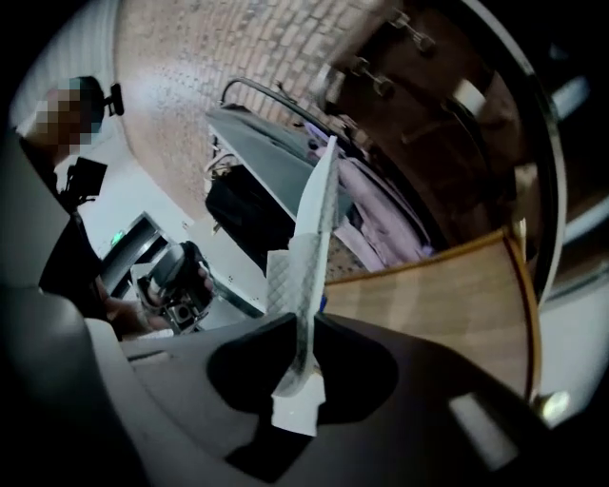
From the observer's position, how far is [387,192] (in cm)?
37.2

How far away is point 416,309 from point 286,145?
0.560m

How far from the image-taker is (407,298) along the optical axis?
25.3 centimetres

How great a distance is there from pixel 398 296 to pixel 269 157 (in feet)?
1.386

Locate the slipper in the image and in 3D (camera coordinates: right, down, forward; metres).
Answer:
(319,219), at (0.010, -0.020, 0.115)

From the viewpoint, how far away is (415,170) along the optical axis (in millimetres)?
233

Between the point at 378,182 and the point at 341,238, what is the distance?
0.249 m

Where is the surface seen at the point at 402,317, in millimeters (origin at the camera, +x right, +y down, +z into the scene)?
(190, 146, 237)

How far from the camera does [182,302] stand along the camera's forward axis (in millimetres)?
187

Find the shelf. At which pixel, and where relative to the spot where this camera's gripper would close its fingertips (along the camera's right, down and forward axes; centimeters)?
(427,303), offset (23.2, 5.9, 10.4)

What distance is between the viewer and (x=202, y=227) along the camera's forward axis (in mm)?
1480

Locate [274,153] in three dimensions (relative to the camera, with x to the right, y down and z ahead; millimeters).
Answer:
(-73, -201, 285)

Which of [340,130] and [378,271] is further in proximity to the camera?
[340,130]

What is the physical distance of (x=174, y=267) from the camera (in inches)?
5.96

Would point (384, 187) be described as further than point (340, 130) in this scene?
No

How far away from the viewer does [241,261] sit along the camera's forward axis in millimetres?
1619

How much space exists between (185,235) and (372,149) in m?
2.764

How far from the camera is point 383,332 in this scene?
6.8 centimetres

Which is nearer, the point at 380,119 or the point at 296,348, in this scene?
the point at 296,348
